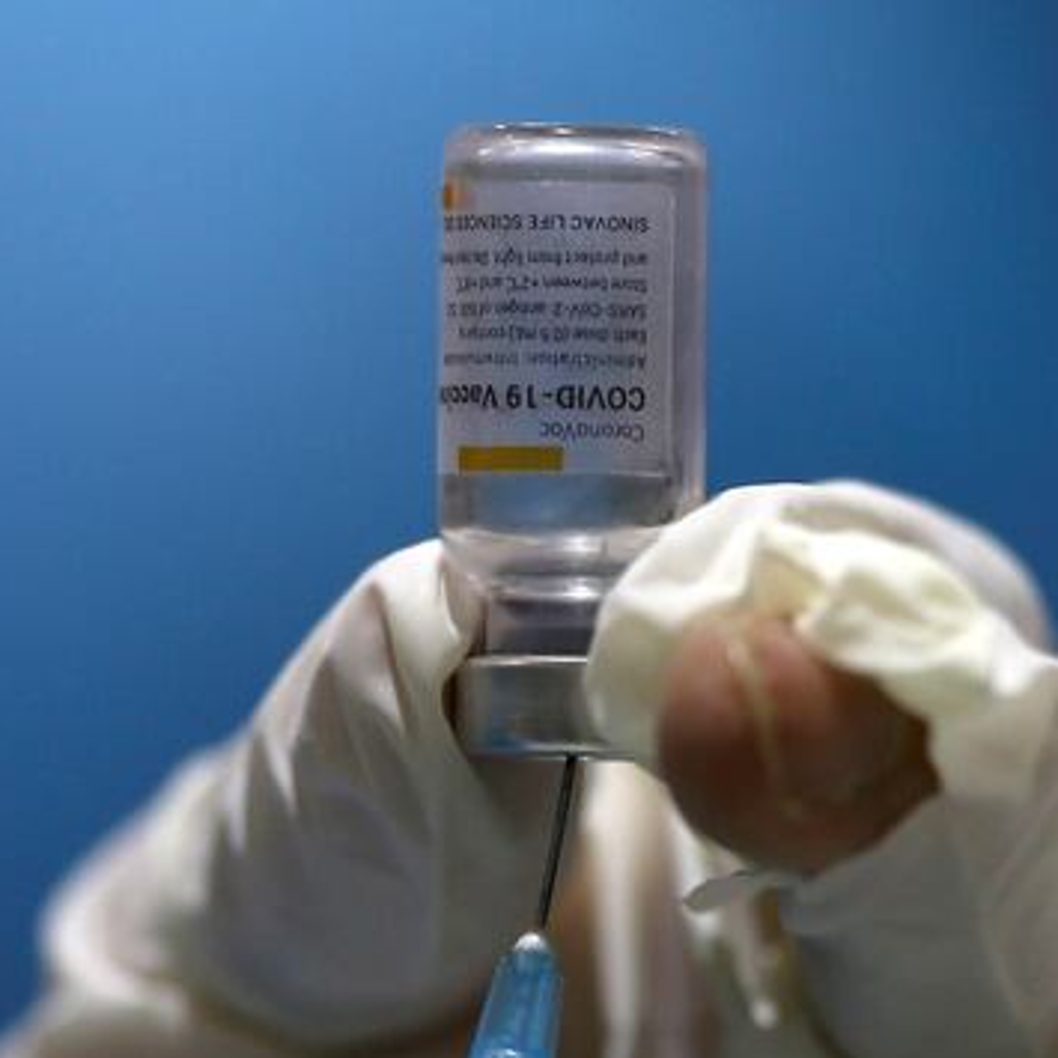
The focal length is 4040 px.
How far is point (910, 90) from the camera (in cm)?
32.5
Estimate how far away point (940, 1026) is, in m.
0.246
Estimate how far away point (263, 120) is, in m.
0.328
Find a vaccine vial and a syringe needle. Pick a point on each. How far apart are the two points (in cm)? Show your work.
Vaccine vial: at (564, 374), depth ≈ 23.3 cm
Syringe needle: at (555, 841), depth ≈ 24.5 cm
Gap in the image plane ≈ 2.7 cm
Depth gap = 24.5 - 23.3 = 1.2 cm
Total distance = √(gap in the image plane² + depth gap²) = √(2.7² + 1.2²) = 3.0 cm
